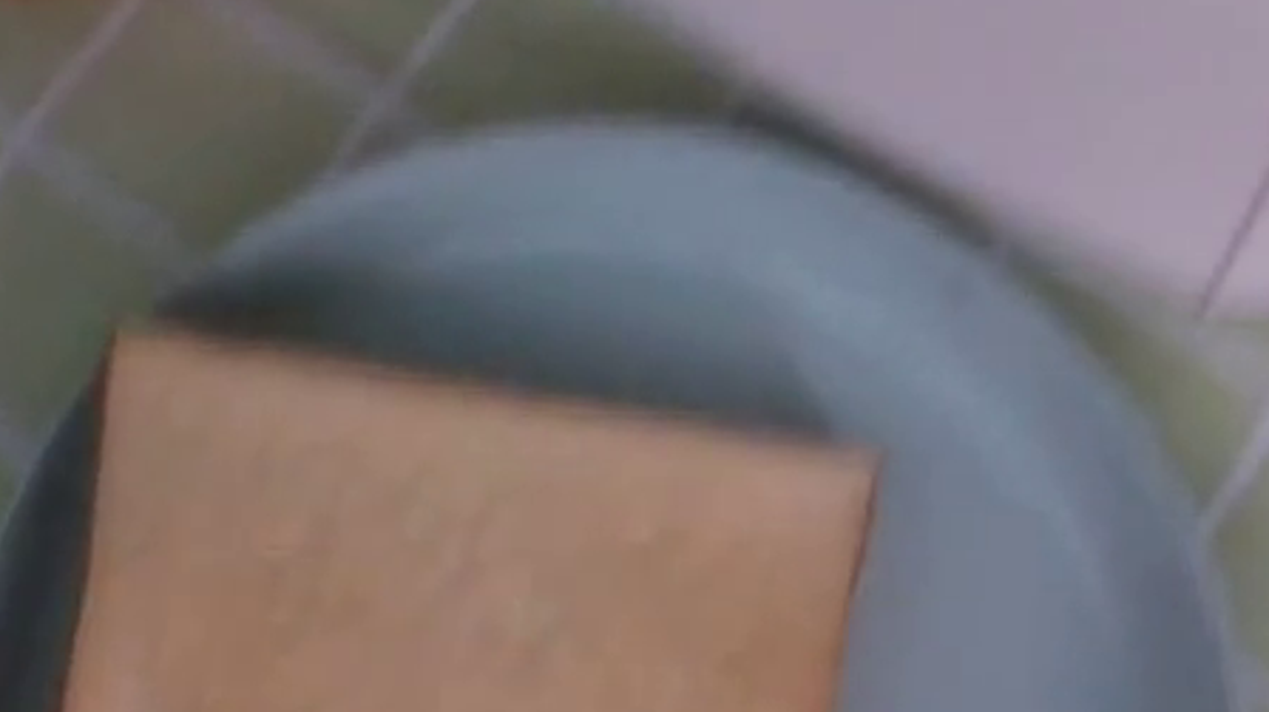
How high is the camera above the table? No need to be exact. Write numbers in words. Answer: Three hundred ninety-six millimetres.
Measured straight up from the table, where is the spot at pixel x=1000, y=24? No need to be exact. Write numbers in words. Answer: Sixty-seven millimetres.
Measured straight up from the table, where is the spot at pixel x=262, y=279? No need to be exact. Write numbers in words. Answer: Twenty millimetres.
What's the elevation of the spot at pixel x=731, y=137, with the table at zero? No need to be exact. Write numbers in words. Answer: Fifteen millimetres.
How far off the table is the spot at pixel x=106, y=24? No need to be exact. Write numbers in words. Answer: Zero millimetres.
